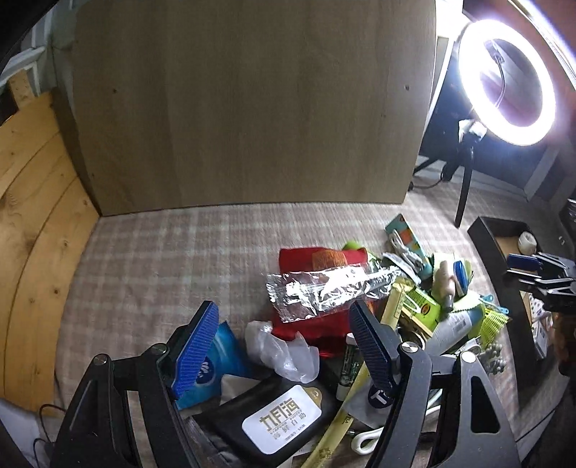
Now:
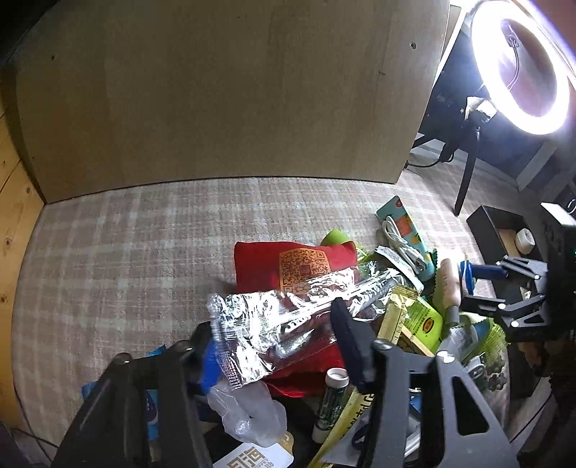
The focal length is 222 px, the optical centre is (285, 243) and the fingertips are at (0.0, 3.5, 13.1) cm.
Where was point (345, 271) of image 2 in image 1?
[358, 265]
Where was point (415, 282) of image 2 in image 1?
[414, 277]
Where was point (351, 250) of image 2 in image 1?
[363, 253]
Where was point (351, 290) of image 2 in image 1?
[362, 277]
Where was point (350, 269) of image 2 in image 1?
[362, 264]
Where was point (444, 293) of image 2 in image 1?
[441, 286]
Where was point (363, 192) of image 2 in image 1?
[374, 212]
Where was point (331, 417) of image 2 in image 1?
[350, 373]
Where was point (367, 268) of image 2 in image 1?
[374, 264]
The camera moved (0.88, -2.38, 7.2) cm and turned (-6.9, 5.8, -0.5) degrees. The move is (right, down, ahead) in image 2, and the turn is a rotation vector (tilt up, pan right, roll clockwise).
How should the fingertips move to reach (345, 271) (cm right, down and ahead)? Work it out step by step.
Same point in image 1: (358, 265)
Lens distortion: small
Without the rotation = (358, 265) rotated by (6.9, -5.8, 0.5) degrees = (333, 238)
Parallax in y = 238 - 271 = -33 px
Pixels from centre = 238 - 243 = -5 px
Depth = (focal length * move down - pixels from centre * move ahead) / parallax = (222 * (-2.38) - (-5) * 7.2) / (-33) = (-528.36 - (-36)) / (-33) = -492.36 / (-33) = 14.9 cm
Right of the camera ≈ 4.2 cm
Down from the camera ≈ 1.9 cm
Offset = (right, down, depth) - fingertips = (4.2, 1.9, 14.9) - (0.0, 3.5, 13.1) = (4.2, -1.6, 1.8) cm
Is that point where the fingertips would close? no
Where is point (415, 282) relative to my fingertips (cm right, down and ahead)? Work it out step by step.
Same point in image 1: (414, 277)
Lens distortion: significant, but it mostly cancels in the depth
Without the rotation = (414, 277) rotated by (6.9, -5.8, 0.5) degrees = (384, 250)
Parallax in y = 250 - 282 = -32 px
Pixels from centre = 250 - 243 = 7 px
Depth = (focal length * move down - pixels from centre * move ahead) / parallax = (222 * (-2.38) - 7 * 7.2) / (-32) = (-528.36 - 50.4) / (-32) = -578.76 / (-32) = 18.1 cm
Right of the camera ≈ 12.3 cm
Down from the camera ≈ 3.6 cm
Offset = (right, down, depth) - fingertips = (12.3, 3.6, 18.1) - (0.0, 3.5, 13.1) = (12.3, 0.1, 5.0) cm
Is that point where the fingertips would close? no
